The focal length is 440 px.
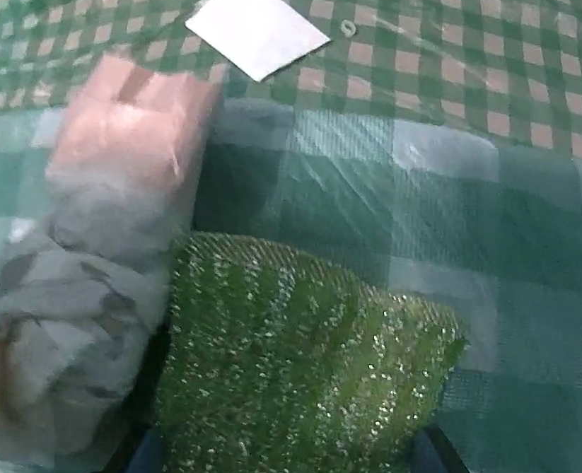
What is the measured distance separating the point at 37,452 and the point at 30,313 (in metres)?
0.037

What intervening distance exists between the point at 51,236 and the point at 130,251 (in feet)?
0.073

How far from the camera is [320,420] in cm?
10.5

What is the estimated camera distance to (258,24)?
549mm

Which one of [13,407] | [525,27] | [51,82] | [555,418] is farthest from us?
[51,82]

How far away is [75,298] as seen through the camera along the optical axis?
9.1 centimetres

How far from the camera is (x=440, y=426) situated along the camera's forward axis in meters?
0.113

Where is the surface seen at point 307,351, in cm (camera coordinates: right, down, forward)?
(0.4, 3.0, 11.0)

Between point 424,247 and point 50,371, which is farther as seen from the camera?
point 424,247

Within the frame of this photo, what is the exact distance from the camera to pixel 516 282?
4.79 inches

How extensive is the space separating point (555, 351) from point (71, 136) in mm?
158

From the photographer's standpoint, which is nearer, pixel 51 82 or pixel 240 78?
pixel 240 78

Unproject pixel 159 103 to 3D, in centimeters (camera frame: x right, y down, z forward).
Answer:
(-3.4, -3.6, 10.9)

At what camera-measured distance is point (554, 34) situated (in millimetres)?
511

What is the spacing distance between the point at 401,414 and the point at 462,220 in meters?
0.062

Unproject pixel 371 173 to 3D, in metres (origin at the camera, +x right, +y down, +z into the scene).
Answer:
(0.025, -0.020, 0.135)

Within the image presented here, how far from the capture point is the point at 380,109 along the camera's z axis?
1.684 feet

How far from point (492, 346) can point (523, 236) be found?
0.037 metres

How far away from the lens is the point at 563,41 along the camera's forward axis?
50.8 cm

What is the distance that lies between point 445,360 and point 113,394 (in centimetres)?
9.0

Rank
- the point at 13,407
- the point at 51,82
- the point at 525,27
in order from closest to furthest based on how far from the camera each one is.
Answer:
1. the point at 13,407
2. the point at 525,27
3. the point at 51,82

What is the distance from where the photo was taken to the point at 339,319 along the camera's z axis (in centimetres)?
11.3
